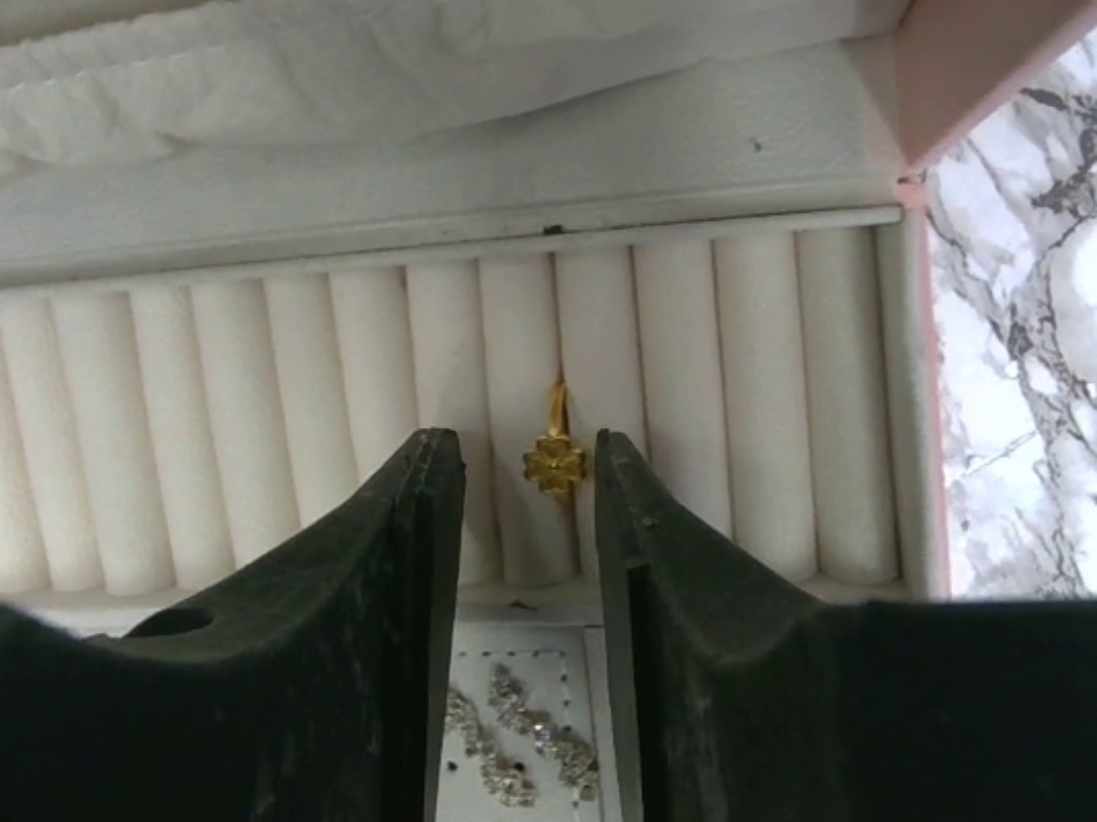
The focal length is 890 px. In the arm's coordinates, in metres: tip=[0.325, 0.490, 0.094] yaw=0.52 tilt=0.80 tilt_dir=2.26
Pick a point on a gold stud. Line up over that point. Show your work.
Gold stud: at (554, 464)
Going straight down, the gripper lands at: (528, 444)
Gap right in the image: about 0.005 m
Gap up in the image: about -0.003 m
Image right, in the arm's axes = (cos(yaw), sin(yaw)) = (cos(0.52), sin(0.52)) = (0.868, 0.497)
Image up, in the arm's axes = (-sin(yaw), cos(yaw)) = (-0.497, 0.868)
Move = gap right * image right + gap up * image up = 0.005 * (0.868, 0.497) + (-0.003) * (-0.497, 0.868) = (0.006, 0.000) m
New position = tip + move = (0.325, 0.490) + (0.006, 0.000) = (0.331, 0.490) m
Length of the move = sqrt(0.006^2 + 0.000^2) = 0.006 m
Lined up already (within 0.02 m)? 0.006 < 0.02, so yes
